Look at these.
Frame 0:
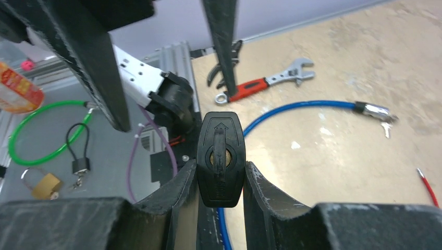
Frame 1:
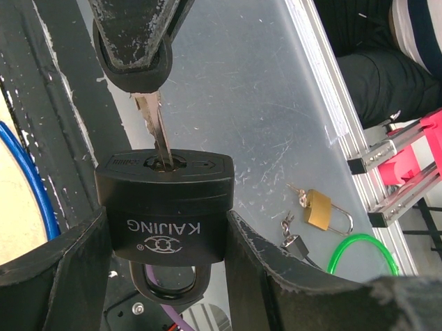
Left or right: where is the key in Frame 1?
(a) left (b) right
(a) left
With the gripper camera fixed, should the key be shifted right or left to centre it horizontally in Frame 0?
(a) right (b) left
(b) left
